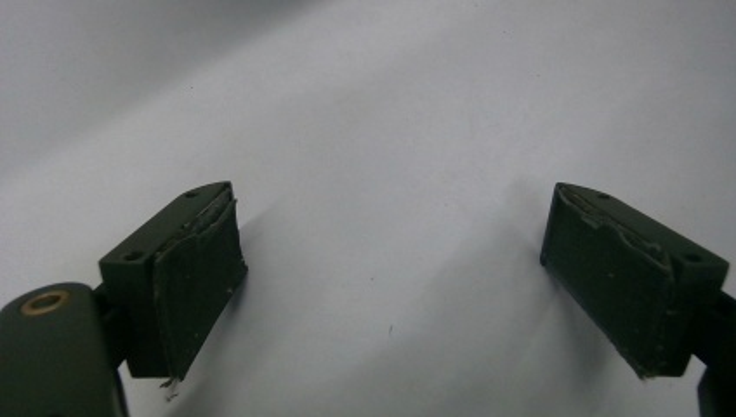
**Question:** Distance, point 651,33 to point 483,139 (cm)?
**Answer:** approximately 8.5 cm

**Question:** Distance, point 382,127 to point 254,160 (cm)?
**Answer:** approximately 4.1 cm

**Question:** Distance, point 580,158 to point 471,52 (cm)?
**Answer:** approximately 5.3 cm

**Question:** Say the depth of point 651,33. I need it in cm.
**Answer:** approximately 13.9 cm

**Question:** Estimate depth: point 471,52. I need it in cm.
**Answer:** approximately 13.3 cm

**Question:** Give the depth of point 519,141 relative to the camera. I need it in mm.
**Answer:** approximately 117 mm

